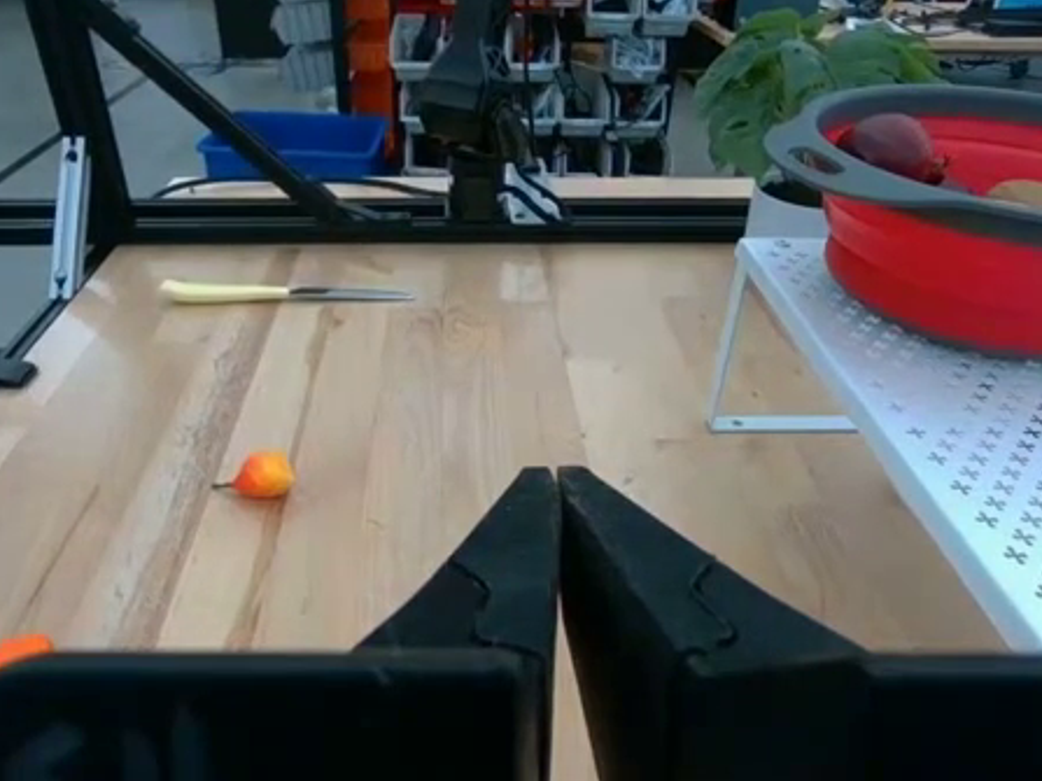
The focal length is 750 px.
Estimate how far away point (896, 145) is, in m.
0.368
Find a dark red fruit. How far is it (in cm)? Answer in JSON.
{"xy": [884, 141], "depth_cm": 37.1}
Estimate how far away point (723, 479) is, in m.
0.474
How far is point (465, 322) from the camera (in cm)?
62.7
